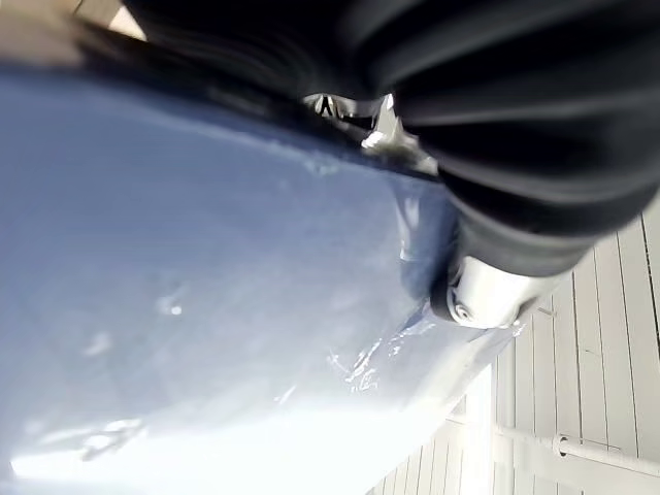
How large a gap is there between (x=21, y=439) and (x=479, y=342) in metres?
0.158

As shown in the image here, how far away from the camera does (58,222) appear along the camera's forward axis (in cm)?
5.2

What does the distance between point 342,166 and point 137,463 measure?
0.104 metres

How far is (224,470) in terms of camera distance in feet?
0.389

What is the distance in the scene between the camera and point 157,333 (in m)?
0.071

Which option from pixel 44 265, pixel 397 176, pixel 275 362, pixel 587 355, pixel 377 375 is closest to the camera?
pixel 44 265

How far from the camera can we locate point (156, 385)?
0.260ft

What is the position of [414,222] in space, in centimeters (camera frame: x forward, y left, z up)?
(8.4, -2.0, 0.9)

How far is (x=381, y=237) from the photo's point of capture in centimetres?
8.3

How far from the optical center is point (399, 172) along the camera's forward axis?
2.92 inches

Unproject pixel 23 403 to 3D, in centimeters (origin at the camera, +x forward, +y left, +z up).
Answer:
(6.5, 6.7, -3.1)

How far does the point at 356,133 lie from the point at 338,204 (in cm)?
1.6

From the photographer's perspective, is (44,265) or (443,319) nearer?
(44,265)

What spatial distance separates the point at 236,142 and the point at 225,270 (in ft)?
0.093

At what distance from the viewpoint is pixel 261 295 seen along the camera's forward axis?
0.258ft

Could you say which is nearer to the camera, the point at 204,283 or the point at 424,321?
the point at 204,283

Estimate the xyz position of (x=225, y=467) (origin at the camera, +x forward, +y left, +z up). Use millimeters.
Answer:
(118, 43, -79)

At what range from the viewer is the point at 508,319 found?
9.1cm

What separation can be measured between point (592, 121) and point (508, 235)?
28 millimetres

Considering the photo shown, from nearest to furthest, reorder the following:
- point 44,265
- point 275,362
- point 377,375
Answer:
point 44,265 < point 275,362 < point 377,375

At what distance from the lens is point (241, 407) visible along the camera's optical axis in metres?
0.101

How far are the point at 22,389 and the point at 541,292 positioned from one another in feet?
0.396

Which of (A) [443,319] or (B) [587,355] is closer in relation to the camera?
(A) [443,319]
